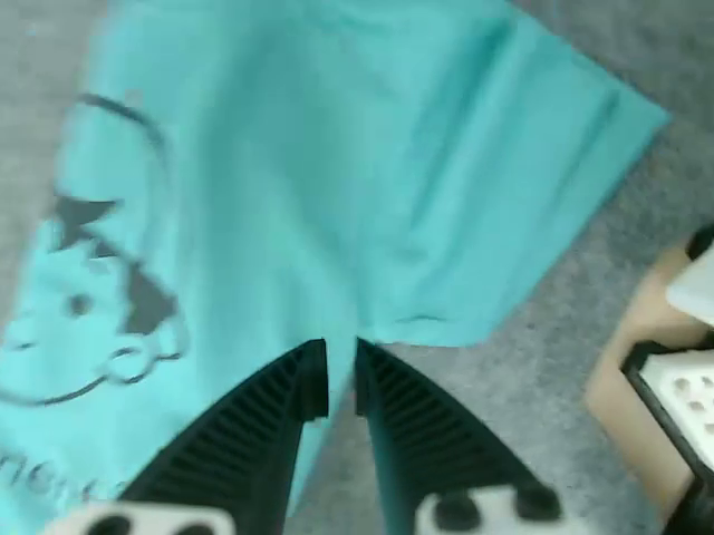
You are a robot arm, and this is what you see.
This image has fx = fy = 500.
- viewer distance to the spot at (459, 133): 207 millimeters
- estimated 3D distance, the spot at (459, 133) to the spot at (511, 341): 90 millimeters
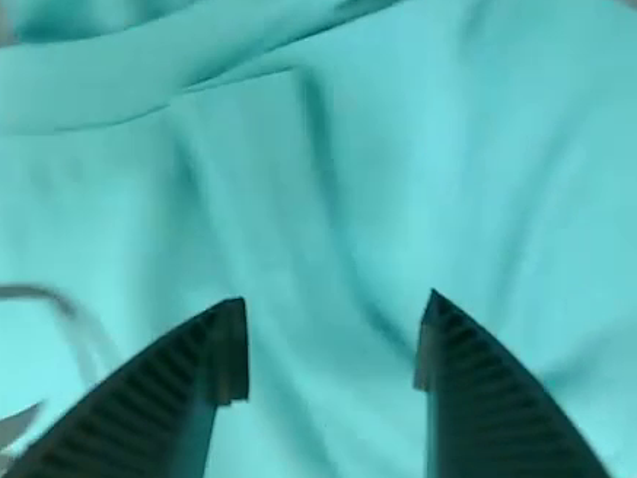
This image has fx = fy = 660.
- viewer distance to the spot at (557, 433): 90 millimeters
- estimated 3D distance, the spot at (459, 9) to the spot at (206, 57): 64 millimeters
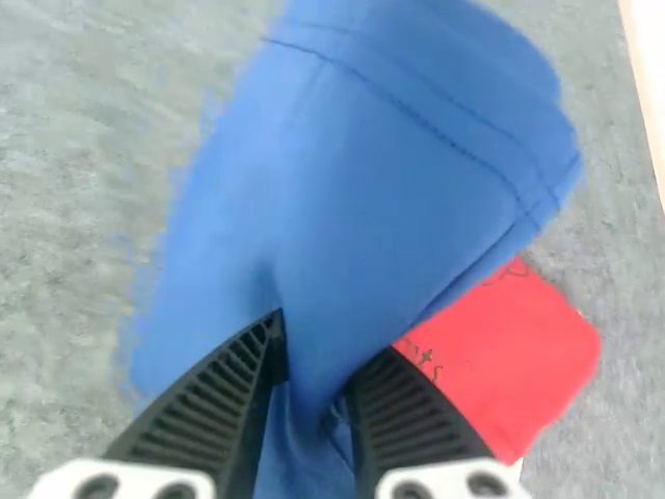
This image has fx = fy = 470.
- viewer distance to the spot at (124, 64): 271 millimeters
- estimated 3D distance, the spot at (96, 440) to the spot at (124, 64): 208 millimeters
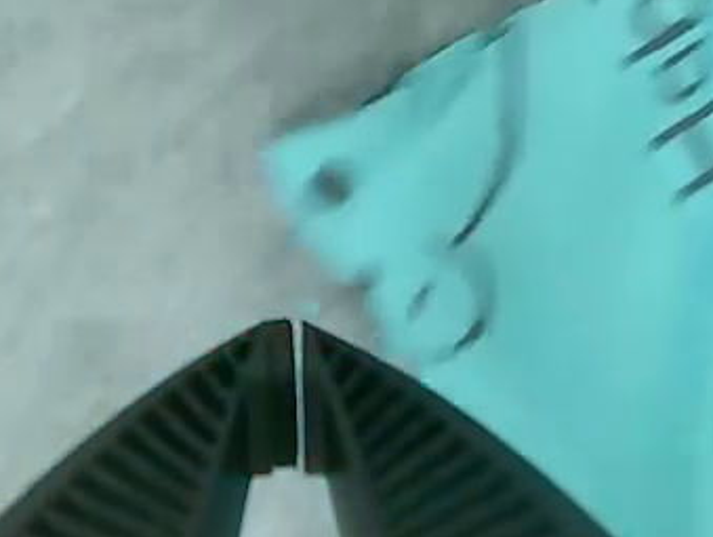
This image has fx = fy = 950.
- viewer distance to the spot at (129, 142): 233 millimeters
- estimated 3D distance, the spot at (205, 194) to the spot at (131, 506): 144 millimeters
